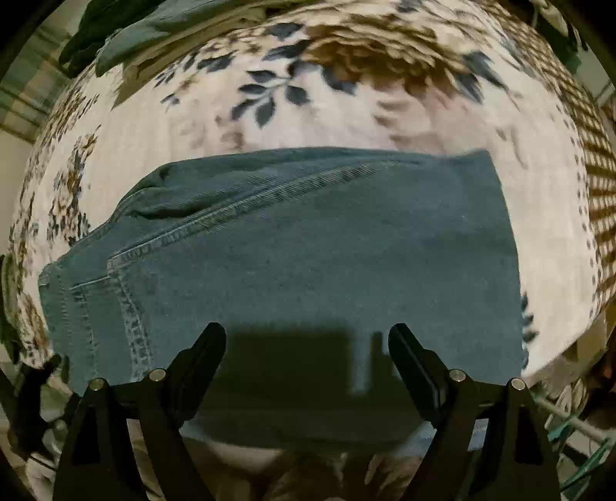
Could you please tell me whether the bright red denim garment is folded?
It does look folded, but the denim is actually blue rather than bright red.

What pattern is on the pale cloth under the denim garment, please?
Flowers and leaves

What depth would a depth sensor at the camera report for the blue denim pants located at (x=308, y=247)?
15.7 centimetres

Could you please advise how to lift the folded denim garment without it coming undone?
Please support it from underneath and keep its folded layers together as you lift.

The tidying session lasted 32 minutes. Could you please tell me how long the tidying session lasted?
The tidying session lasted 32 minutes.

What is the Euclidean distance between the floral blanket located at (x=161, y=128) and the blue denim pants located at (x=308, y=247)?
22.5 centimetres

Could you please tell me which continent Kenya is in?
Africa

